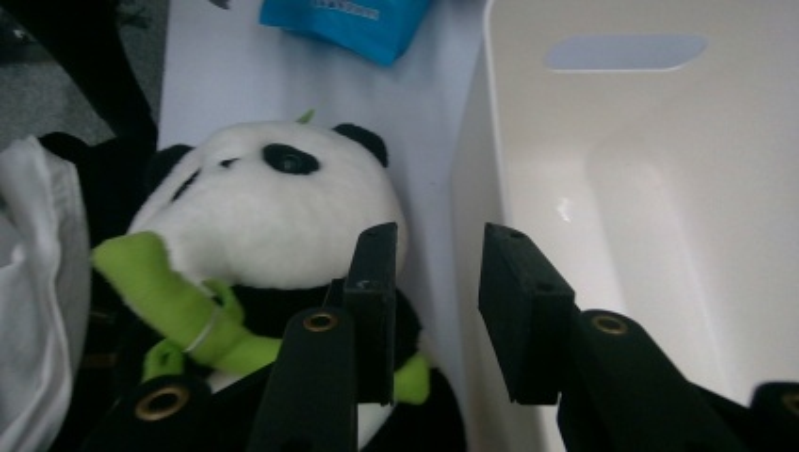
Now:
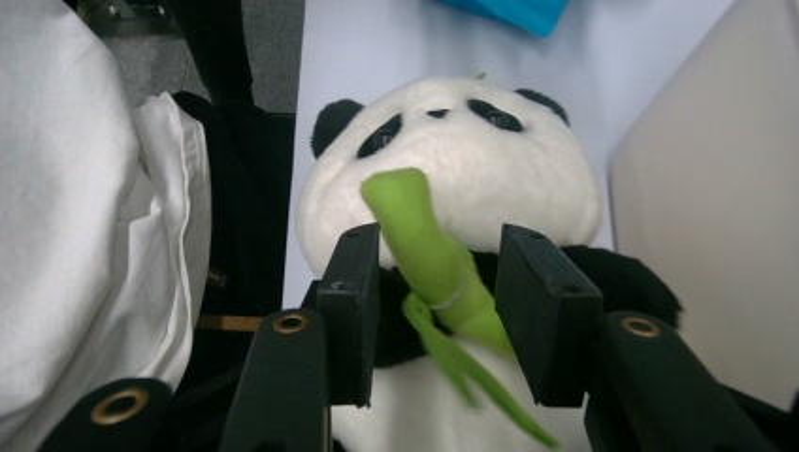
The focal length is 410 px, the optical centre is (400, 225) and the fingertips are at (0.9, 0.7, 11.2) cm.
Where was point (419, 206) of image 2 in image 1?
[147, 265]
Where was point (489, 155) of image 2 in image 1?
[261, 202]
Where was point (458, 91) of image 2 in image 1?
[255, 139]
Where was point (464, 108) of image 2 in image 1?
[255, 155]
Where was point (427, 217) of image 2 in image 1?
[159, 273]
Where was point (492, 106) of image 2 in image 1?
[293, 148]
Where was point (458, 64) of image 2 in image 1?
[314, 96]
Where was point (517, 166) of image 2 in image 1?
[290, 209]
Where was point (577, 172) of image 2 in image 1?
[361, 206]
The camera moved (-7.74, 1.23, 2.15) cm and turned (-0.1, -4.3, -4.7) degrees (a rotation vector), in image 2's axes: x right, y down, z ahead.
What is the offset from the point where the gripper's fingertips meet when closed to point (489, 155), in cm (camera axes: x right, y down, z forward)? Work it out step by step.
In image 1: (261, 202)
Lens distortion: small
Corrected for the turn = (261, 202) rotated by (0.1, 4.3, 4.7) degrees = (297, 192)
Shift in x = 297 - 489 = -192 px
Pixels from centre = 297 - 400 = -103 px
Depth = (focal length · move right - pixels from centre · move ahead) / shift = (410 · (-7.74) - (-103) · 2.15) / (-192) = (-3173.4 - (-221.45)) / (-192) = -2951.95 / (-192) = 15.4 cm
Right of the camera = (x - centre x) · depth / focal length = (489 - 400) · 15.4 / 410 = 3.3 cm
Down from the camera = (y - centre y) · depth / focal length = (155 - 225) · 15.4 / 410 = -2.6 cm
From the fingertips = (right, down, depth) - fingertips = (3.3, -2.6, 15.4) - (0.9, 0.7, 11.2) = (2.4, -3.3, 4.2) cm
Would the fingertips close on that exact spot? no
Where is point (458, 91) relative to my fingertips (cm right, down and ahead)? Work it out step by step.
In image 1: (255, 139)
Lens distortion: small
Corrected for the turn = (255, 139) rotated by (0.1, 4.3, 4.7) degrees = (296, 130)
Shift in x = 296 - 458 = -162 px
Pixels from centre = 296 - 400 = -104 px
Depth = (focal length · move right - pixels from centre · move ahead) / shift = (410 · (-7.74) - (-104) · 2.15) / (-162) = (-3173.4 - (-223.6)) / (-162) = -2949.8 / (-162) = 18.2 cm
Right of the camera = (x - centre x) · depth / focal length = (458 - 400) · 18.2 / 410 = 2.6 cm
Down from the camera = (y - centre y) · depth / focal length = (91 - 225) · 18.2 / 410 = -5.9 cm
From the fingertips = (right, down, depth) - fingertips = (2.6, -5.9, 18.2) - (0.9, 0.7, 11.2) = (1.7, -6.6, 7.0) cm
Would the fingertips close on that exact spot? no
